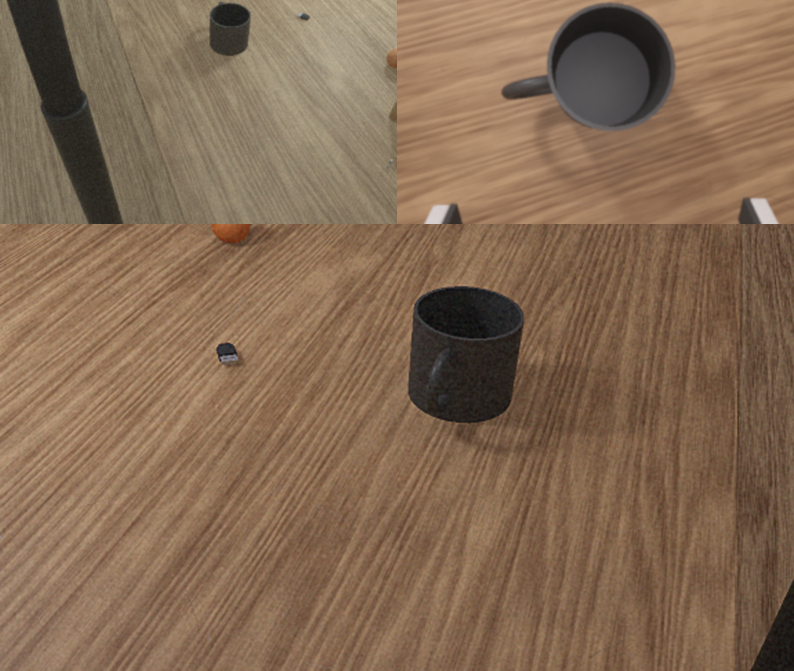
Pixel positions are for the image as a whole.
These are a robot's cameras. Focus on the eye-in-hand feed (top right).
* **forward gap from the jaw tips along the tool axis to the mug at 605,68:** 21.6 centimeters
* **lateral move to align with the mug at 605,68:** right: 0.4 centimeters
